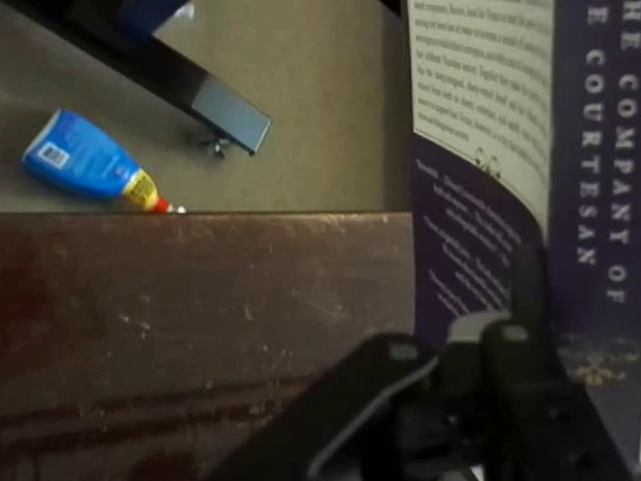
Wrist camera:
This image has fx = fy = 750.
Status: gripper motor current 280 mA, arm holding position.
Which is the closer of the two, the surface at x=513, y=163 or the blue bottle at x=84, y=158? the surface at x=513, y=163
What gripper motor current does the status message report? The status message reports a gripper motor current of 280 mA.
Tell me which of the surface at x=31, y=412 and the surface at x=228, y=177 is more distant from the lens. the surface at x=228, y=177
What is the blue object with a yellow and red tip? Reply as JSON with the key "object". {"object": "bottle"}
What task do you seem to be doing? You seem to be gripping or handling a book with your gripper.
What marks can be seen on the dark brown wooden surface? It has pale scratches and scuff marks scattered across it.
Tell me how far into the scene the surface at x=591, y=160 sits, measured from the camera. 131mm
